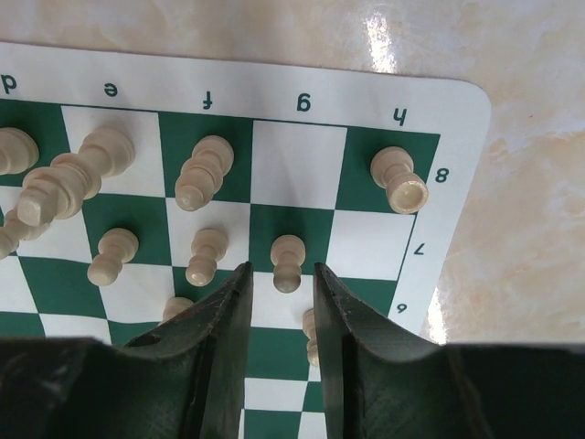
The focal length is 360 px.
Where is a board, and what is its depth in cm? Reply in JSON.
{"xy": [305, 130], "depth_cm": 14.2}
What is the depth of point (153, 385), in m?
0.047
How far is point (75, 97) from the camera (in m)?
0.135
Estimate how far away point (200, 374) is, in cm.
6.1
